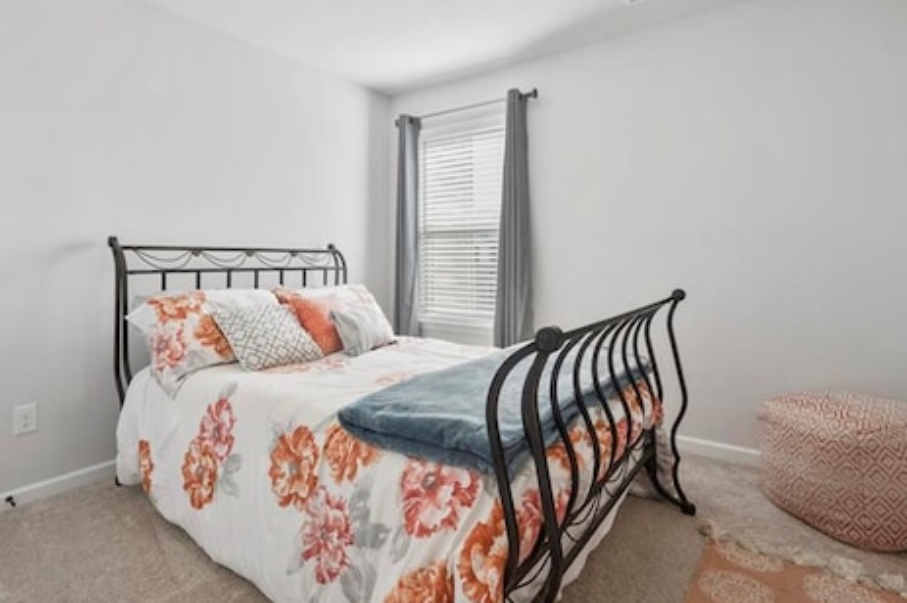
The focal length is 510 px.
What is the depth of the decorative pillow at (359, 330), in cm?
259.4
